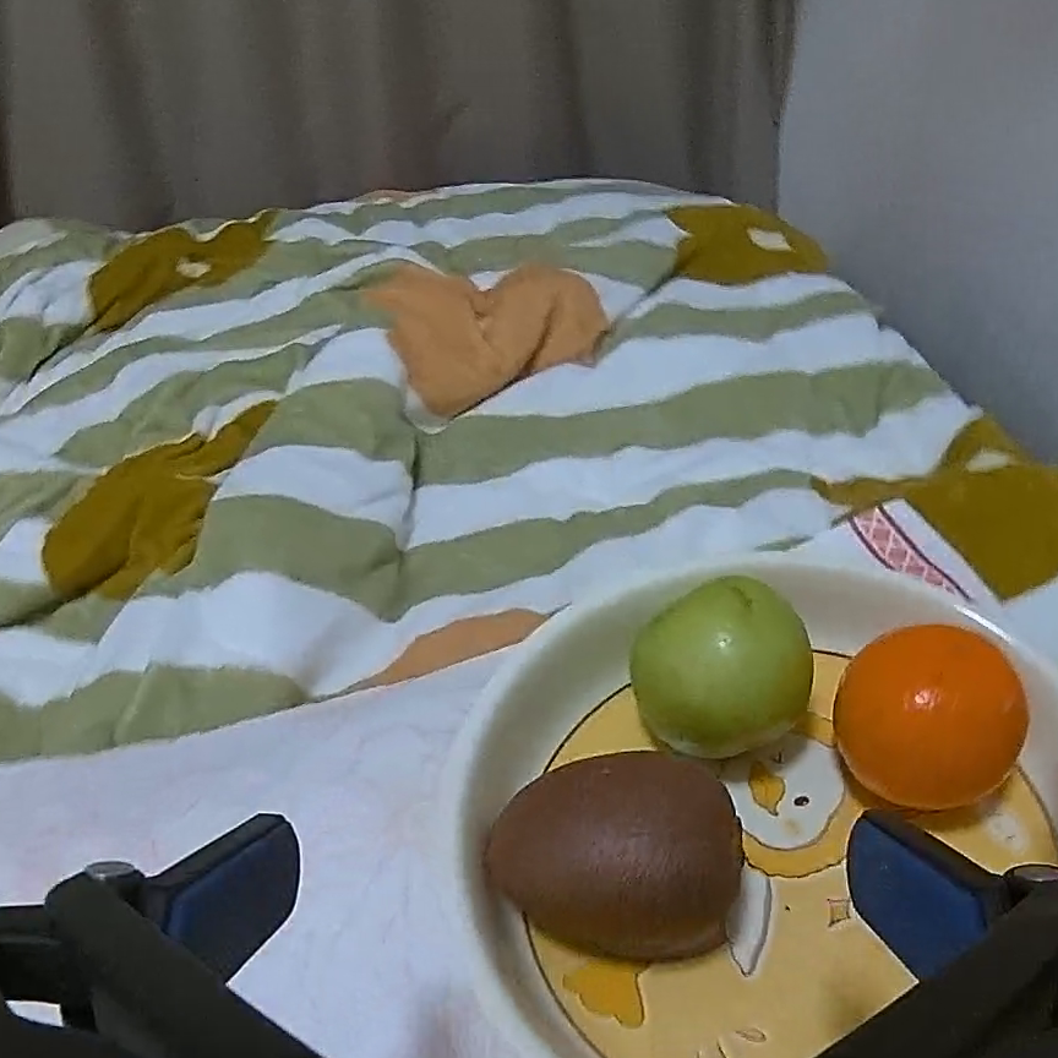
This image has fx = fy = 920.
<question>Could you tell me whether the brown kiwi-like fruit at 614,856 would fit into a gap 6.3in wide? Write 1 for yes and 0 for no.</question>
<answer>1</answer>
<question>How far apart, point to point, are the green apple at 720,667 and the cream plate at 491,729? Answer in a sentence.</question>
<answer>The Euclidean distance from the green apple at 720,667 to the cream plate at 491,729 measures 2.5in.</answer>
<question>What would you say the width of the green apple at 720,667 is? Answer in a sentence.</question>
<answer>To fit around the green apple at 720,667, the fingers should spread 2.1in.</answer>
